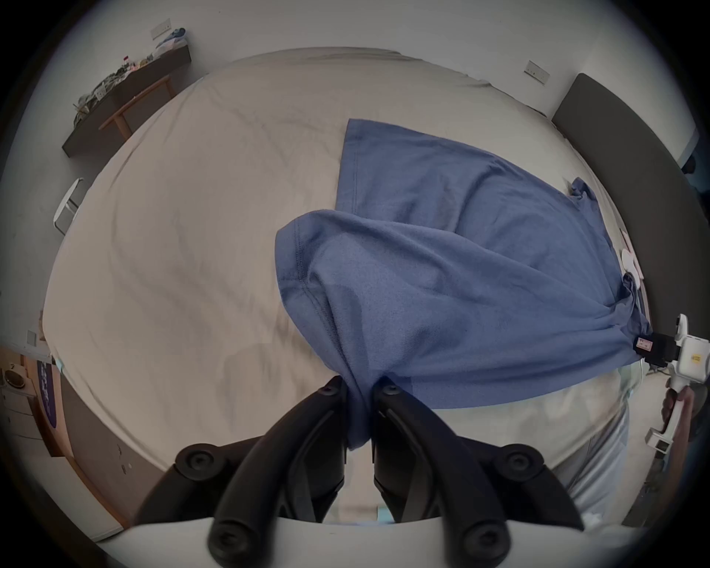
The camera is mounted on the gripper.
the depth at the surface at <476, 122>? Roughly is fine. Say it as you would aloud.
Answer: Thirty-three centimetres
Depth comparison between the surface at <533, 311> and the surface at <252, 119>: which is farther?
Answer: The surface at <252, 119>
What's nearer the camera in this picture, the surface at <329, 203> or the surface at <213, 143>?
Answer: The surface at <329, 203>
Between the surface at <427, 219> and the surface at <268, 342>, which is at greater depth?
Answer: The surface at <427, 219>
